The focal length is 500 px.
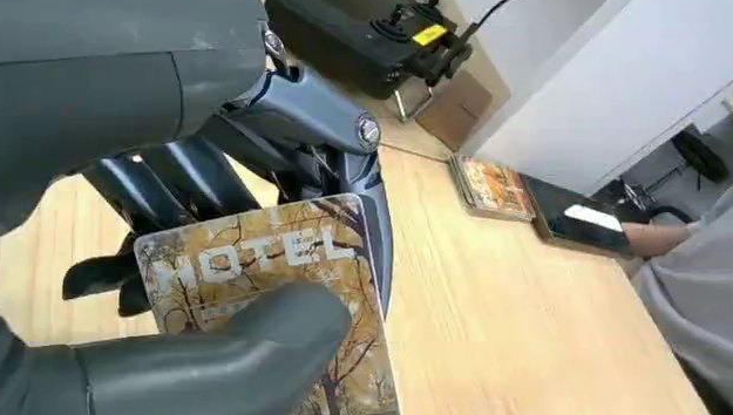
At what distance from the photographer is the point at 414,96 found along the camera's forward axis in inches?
19.38

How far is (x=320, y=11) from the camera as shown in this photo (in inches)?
15.97

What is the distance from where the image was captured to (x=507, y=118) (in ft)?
1.500

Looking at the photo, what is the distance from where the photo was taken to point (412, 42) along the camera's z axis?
0.429m

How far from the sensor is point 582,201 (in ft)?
1.806

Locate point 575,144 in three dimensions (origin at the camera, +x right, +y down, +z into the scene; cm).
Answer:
(20.2, -6.0, 50.3)

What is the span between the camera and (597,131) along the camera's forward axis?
0.496 m

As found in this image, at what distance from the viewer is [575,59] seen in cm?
42.0

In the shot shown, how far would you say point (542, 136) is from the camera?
0.483 meters

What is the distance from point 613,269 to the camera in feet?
1.671
